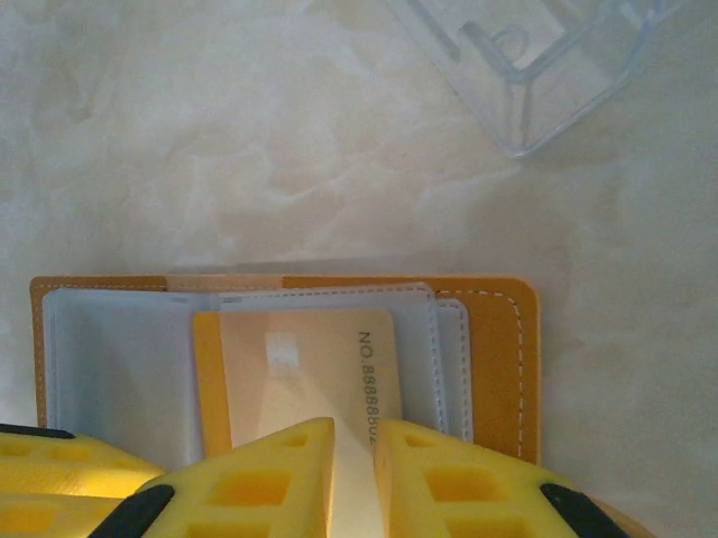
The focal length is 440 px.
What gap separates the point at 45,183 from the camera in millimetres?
159

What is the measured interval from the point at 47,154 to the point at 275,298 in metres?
0.119

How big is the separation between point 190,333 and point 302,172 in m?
0.051

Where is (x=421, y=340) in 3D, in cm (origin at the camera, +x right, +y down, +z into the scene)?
(1.2, 1.3, 8.7)

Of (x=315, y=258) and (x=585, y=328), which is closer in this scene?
(x=585, y=328)

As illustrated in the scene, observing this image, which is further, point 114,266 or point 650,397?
point 114,266

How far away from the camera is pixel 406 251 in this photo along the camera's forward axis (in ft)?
0.317

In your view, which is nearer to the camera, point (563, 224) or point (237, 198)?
point (563, 224)

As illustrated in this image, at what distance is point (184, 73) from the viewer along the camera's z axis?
0.126 m

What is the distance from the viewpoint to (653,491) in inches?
3.02

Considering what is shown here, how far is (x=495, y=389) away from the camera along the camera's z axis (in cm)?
8.4

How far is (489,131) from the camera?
88 mm

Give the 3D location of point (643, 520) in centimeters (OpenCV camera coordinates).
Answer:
(5.0, 4.4, 7.7)

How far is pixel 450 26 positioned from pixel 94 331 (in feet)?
0.414

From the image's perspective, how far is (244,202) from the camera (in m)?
0.117

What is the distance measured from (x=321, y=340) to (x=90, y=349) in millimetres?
82

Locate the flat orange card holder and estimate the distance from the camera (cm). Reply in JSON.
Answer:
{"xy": [499, 359], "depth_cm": 8.3}

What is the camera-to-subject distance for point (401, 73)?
0.096m
